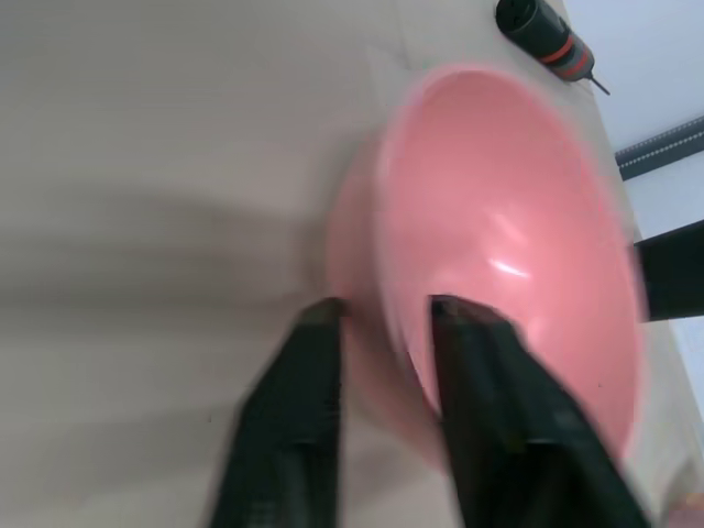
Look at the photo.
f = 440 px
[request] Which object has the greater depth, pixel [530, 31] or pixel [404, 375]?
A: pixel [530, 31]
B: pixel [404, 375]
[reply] A
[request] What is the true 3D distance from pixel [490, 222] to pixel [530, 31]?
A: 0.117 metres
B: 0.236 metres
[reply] B
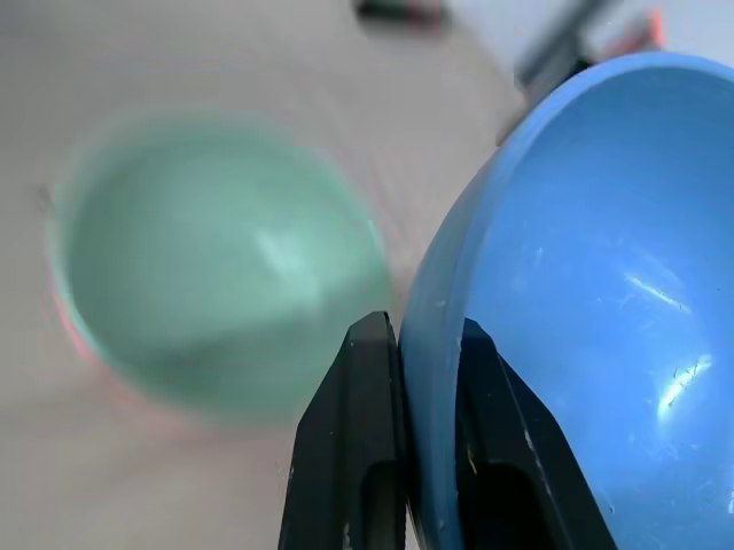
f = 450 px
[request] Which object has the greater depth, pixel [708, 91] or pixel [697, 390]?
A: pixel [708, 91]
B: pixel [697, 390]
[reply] B
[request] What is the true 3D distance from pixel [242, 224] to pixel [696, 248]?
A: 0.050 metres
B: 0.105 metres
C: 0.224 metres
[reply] C
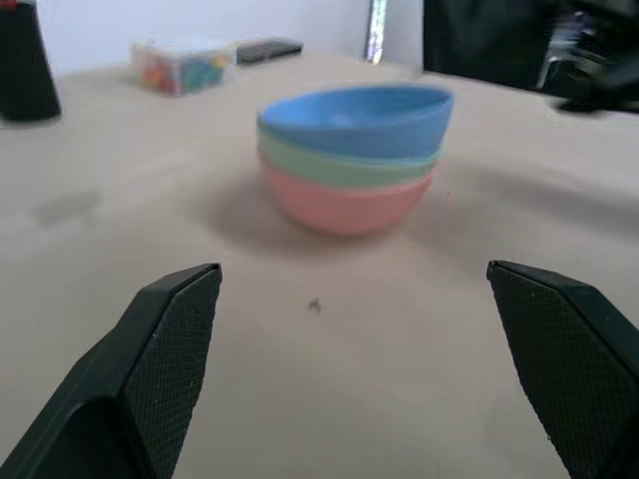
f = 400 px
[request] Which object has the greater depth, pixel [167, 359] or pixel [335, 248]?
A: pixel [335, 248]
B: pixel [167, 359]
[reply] A
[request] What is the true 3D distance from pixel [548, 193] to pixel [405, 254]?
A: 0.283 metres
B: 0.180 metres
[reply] B
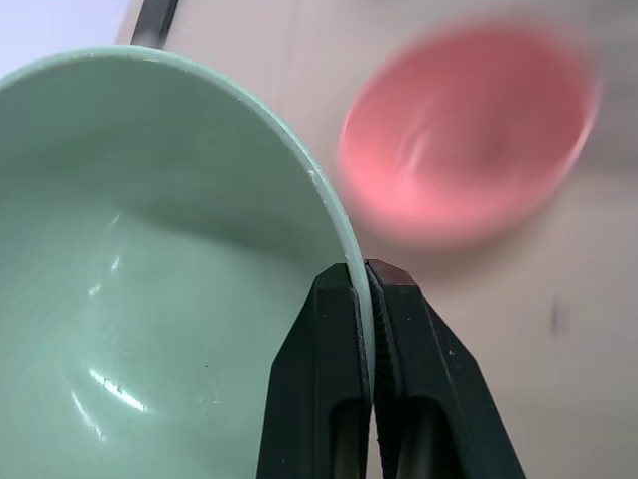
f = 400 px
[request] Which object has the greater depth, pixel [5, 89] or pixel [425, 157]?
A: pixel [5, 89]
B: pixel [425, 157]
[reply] B
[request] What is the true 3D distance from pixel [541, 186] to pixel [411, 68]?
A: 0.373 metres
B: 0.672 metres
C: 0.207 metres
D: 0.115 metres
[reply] D
